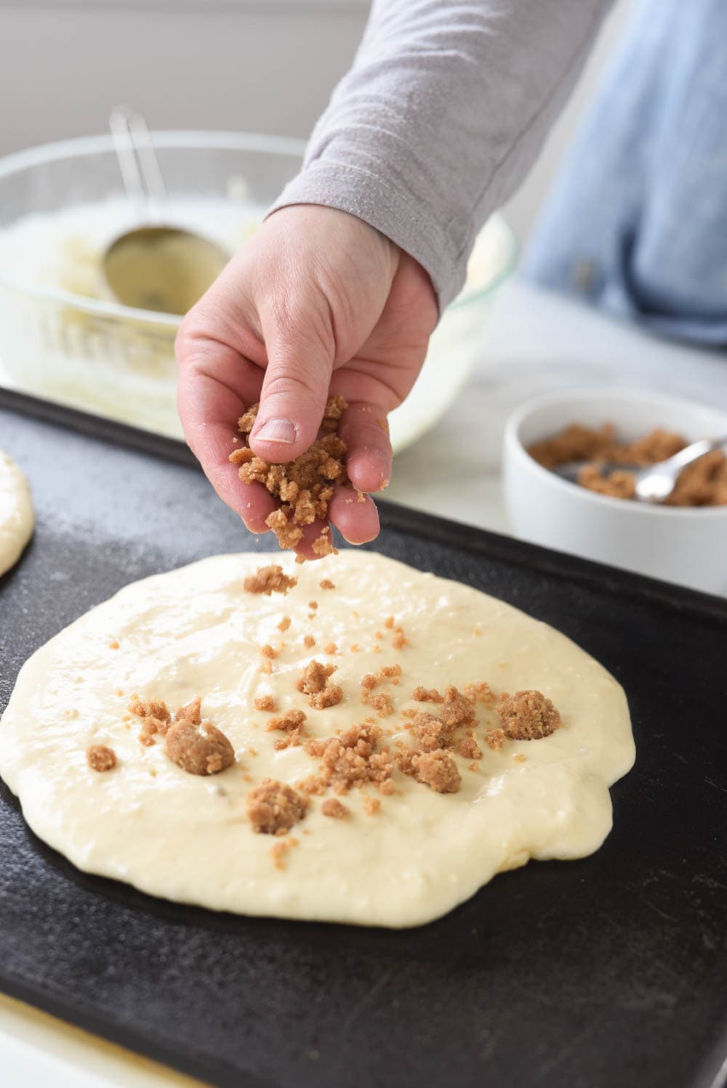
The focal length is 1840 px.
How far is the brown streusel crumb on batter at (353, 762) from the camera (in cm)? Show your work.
Opposite edges: (305, 750), (388, 751)
Actual size parallel to the image plane ≈ 2.3 cm
Apparent size = √((388 − 305)² + (751 − 750)²) = 83 px
Distance from the camera = focal length × actual size / apparent size = 1840 × 2.3 / 83 = 51.0 cm
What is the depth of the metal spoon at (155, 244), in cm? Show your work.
Opposite edges: (111, 114), (215, 280)
Actual size parallel to the image plane ≈ 7.5 cm
Apparent size = √((215 − 111)² + (280 − 114)²) = 196 px
Distance from the camera = focal length × actual size / apparent size = 1840 × 7.5 / 196 = 70.4 cm
